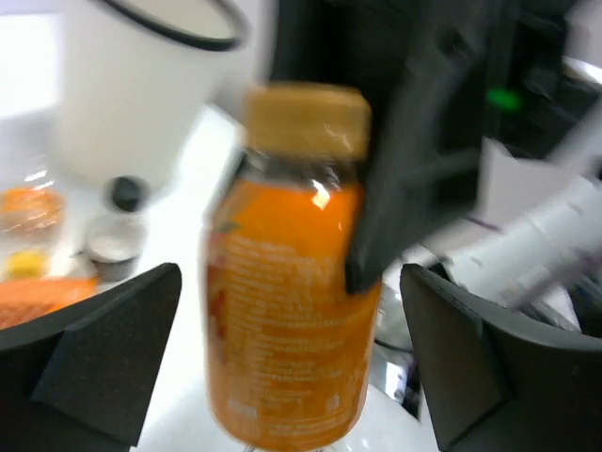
If this were one lens of a stereo pair, which would show the smaller disparity between left and right images: the orange bottle at [292, 282] or the black cap at [126, 194]?
the black cap

To help a person at the camera spot the orange bottle at [292, 282], should I tell them it's left or right of the black cap at [126, 194]?
right

Cutting a taut straight cable from the camera to each object, which object, the orange bottle at [292, 282] or the black cap at [126, 194], gets the shorter cable?
the orange bottle

Which side of the black cap at [126, 194] is the inner side, facing the orange bottle at [292, 282], in the image, right or left?
right

